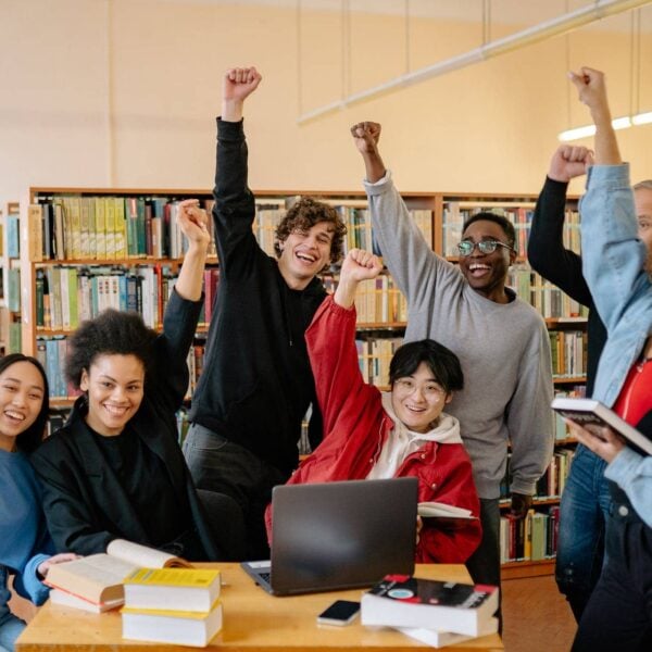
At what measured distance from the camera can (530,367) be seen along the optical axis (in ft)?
8.60

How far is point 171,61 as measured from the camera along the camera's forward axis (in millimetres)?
6367

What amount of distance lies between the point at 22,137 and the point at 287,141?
6.14ft

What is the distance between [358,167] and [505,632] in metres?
3.70

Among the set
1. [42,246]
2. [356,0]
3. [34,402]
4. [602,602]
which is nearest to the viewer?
[602,602]

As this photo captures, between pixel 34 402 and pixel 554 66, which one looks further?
pixel 554 66

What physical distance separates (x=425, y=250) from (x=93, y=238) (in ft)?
9.01

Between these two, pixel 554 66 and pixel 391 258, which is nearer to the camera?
pixel 391 258

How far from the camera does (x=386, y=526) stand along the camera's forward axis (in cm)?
204

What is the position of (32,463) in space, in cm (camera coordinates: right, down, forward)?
(-78, 36, 237)

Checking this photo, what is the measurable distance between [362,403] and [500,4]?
5.05m

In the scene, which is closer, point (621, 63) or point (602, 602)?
point (602, 602)

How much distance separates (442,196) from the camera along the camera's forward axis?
17.6ft

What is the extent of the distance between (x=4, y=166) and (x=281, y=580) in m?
4.98

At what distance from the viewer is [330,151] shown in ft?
22.0

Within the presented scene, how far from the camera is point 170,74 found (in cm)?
638

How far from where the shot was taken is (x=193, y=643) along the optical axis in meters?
1.76

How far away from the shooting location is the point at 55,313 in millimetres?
4910

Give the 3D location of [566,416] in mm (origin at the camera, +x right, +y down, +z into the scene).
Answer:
(471, 178, 1747)

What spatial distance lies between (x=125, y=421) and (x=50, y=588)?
476 mm

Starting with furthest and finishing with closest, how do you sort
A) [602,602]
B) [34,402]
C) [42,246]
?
[42,246]
[34,402]
[602,602]

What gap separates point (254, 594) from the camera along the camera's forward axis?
203cm

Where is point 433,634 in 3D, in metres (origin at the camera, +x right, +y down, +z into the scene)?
(0.21, 0.61, 1.77)
